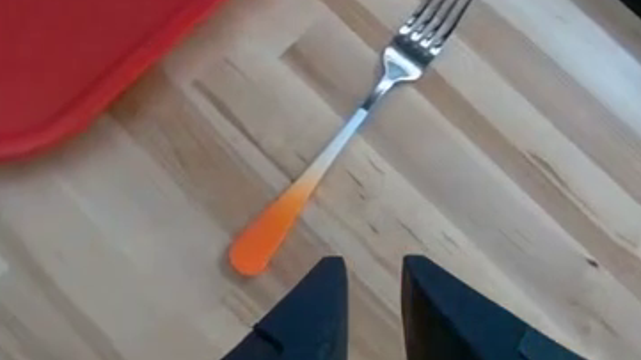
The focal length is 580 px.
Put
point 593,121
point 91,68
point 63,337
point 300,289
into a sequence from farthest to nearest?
point 593,121 > point 91,68 > point 63,337 > point 300,289

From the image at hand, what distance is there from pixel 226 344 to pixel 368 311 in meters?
0.076

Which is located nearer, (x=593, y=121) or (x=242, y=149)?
(x=242, y=149)

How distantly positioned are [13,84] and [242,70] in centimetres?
12.3

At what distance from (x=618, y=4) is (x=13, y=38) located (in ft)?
1.192

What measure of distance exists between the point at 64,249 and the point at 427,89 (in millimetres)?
217

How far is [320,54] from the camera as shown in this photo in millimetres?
334

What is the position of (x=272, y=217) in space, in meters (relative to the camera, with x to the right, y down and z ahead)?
(-0.026, 0.020, 0.310)

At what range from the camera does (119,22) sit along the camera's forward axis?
1.063 feet

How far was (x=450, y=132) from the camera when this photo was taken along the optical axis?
332 mm

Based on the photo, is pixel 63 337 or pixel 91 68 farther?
pixel 91 68

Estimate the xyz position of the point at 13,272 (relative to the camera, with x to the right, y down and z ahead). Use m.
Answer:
(-0.156, 0.047, 0.291)

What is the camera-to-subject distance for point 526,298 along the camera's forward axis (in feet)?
1.040

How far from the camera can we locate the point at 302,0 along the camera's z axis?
340mm

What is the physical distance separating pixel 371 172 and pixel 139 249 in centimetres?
13.1

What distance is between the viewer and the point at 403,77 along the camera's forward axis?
1.096 feet

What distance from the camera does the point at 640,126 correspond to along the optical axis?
1.136 feet

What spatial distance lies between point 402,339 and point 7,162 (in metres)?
0.228

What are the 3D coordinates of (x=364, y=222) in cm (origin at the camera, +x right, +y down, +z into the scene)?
(2.4, 2.3, 31.6)

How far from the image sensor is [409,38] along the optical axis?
13.45 inches

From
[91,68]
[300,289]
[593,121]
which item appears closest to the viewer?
[300,289]

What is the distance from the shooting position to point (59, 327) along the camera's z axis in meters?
0.288
